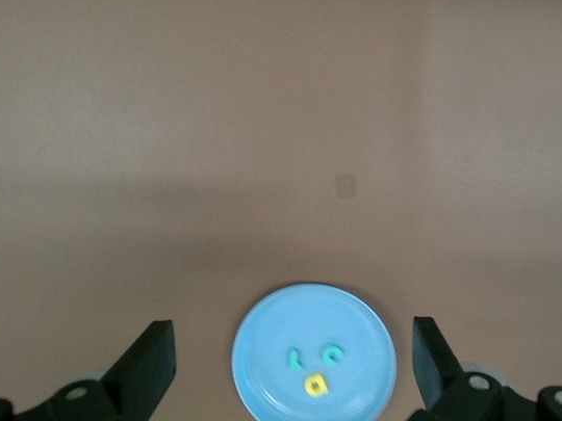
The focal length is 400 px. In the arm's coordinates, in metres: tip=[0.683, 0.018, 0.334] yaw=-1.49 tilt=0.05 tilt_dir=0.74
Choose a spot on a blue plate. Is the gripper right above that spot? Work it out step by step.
Blue plate: pixel (261, 352)
Spot straight below the gripper: (323, 213)
Offset right in the image ≈ -0.079 m
Offset up in the image ≈ -0.176 m
Image right, in the arm's axes = (cos(yaw), sin(yaw)) = (cos(-1.49), sin(-1.49)) = (0.081, -0.997)
Image up, in the arm's axes = (-sin(yaw), cos(yaw)) = (0.997, 0.081)
Move = offset right × image right + offset up × image up = -0.079 × (0.081, -0.997) + (-0.176) × (0.997, 0.081) = (-0.182, 0.065) m
Goal = tip + move = (0.683, 0.018) + (-0.182, 0.065) = (0.501, 0.083) m
Length of the move = √((-0.182)² + 0.065²) = 0.193 m
Lined up (within 0.02 m)? 0.193 ≥ 0.02, so no
